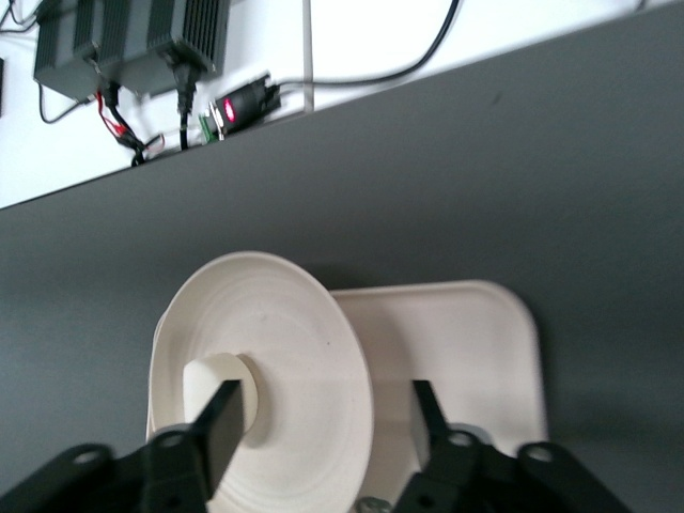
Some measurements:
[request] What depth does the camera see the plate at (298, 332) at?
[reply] approx. 30.5 centimetres
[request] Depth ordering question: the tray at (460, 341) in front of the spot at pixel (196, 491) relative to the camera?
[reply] no
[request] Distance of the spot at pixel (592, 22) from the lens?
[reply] approx. 26.1 centimetres
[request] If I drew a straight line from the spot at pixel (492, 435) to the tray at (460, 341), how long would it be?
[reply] approx. 5.6 centimetres
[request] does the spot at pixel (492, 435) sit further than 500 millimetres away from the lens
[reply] no
